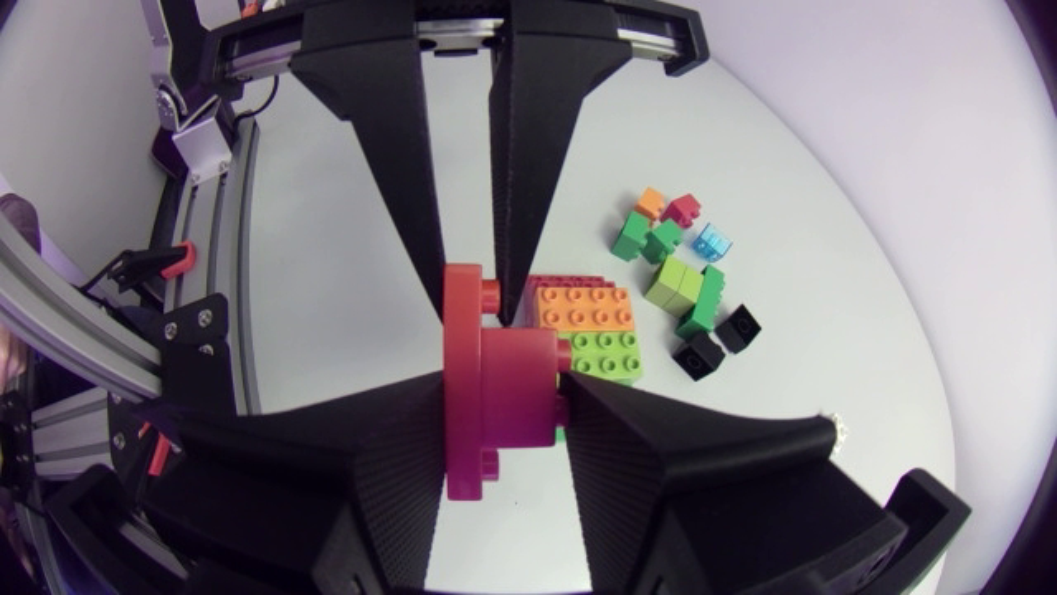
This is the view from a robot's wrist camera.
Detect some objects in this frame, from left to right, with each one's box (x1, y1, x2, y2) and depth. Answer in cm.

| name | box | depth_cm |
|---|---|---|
| orange toy block | [535, 288, 634, 332] | 23.3 |
| lime green toy block | [558, 331, 642, 385] | 22.0 |
| green toy block | [611, 212, 651, 261] | 30.8 |
| orange toy block | [634, 187, 666, 223] | 33.0 |
| green toy block | [642, 220, 684, 264] | 30.8 |
| lime green toy block | [644, 256, 692, 309] | 28.8 |
| lime green toy block | [662, 266, 704, 317] | 28.1 |
| black toy block | [672, 332, 725, 380] | 26.5 |
| green toy block | [675, 266, 725, 340] | 27.1 |
| transparent blue toy block | [692, 223, 732, 263] | 32.0 |
| black toy block | [715, 304, 761, 354] | 28.1 |

